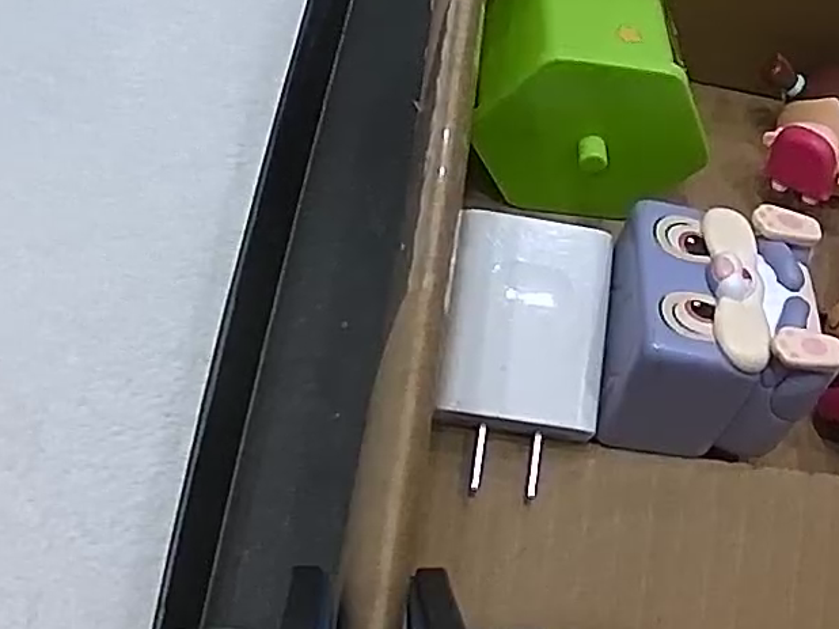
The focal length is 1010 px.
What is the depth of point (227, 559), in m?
0.217
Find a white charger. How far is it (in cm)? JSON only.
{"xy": [527, 328], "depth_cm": 20.7}
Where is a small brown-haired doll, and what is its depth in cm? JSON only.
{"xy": [832, 124], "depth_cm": 22.4}
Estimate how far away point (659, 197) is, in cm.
22.1
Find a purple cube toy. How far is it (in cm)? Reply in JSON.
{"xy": [703, 341], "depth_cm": 18.8}
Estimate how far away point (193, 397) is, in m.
0.235
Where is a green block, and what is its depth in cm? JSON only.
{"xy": [581, 83], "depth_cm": 20.3}
